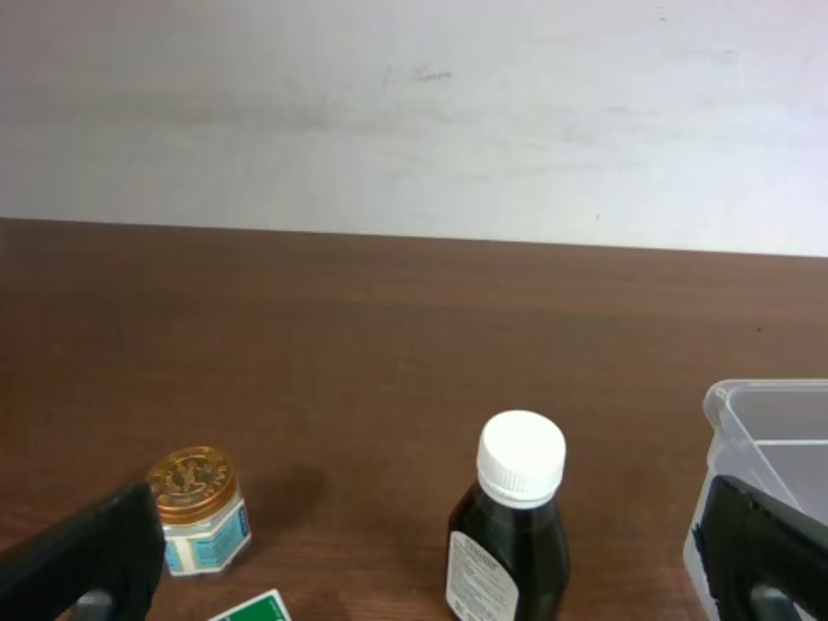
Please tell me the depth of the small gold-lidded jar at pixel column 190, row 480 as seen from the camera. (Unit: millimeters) 250 millimeters
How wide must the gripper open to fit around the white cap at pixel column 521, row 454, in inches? 1.1 inches
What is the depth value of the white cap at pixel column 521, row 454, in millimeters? 186 millimeters
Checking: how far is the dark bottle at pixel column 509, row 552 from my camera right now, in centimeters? 20.1 centimeters
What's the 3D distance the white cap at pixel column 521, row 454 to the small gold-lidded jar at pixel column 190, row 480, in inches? 6.1 inches
